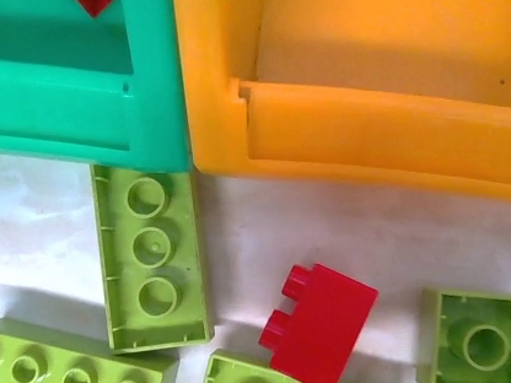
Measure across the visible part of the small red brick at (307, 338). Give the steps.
Actual span: about 3.1 cm
Endpoints: (290, 376), (339, 273)
Span in the image = sqrt((339 - 290)^2 + (376 - 273)^2) = 114 px
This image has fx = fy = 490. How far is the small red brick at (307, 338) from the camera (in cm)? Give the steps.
Distance from the camera = focal length * actual span / span in the image = 490 * 3.1 / 114 = 13.3 cm
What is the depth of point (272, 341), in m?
0.13
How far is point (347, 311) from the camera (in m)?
0.13
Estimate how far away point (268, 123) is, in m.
0.12
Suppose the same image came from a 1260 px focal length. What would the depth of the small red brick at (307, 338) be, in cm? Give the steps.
Distance from the camera = focal length * actual span / span in the image = 1260 * 3.1 / 114 = 34.3 cm
